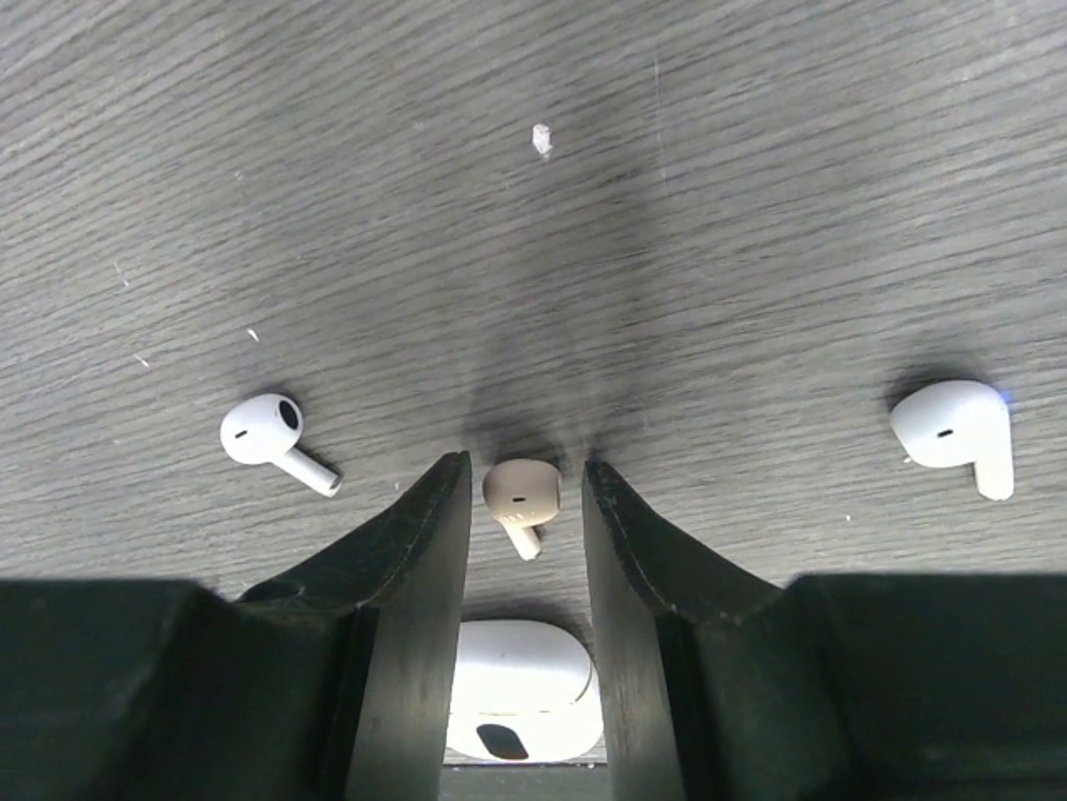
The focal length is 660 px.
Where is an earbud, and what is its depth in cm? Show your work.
Location: (954, 424)
Edge pixels: (901, 440), (1011, 440)
Size in pixels = 1011 − 901 = 110 px
Real size ≈ 2.0 cm
Depth = focal length × real size ÷ size in pixels = 660 × 2.0 ÷ 110 = 12.0 cm
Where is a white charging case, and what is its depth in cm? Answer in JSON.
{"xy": [524, 685], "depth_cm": 16.4}
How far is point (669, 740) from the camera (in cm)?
6.1
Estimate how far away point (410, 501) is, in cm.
11.4
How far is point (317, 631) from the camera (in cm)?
4.8
